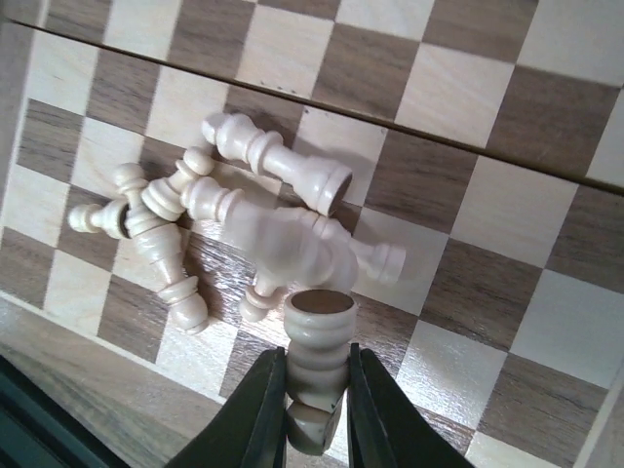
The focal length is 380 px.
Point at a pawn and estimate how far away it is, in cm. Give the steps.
Position in the image: (161, 195)
Endpoints: (153, 211), (208, 156)
Size in the image = sqrt((208 - 153)**2 + (211 - 156)**2) = 78 px
Physical size ~ 2.9 cm
Distance from the camera = focal length * physical size / size in the image = 380 * 2.9 / 78 = 14.1 cm
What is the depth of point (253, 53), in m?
0.139
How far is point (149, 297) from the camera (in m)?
0.157
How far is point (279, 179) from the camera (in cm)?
14.0
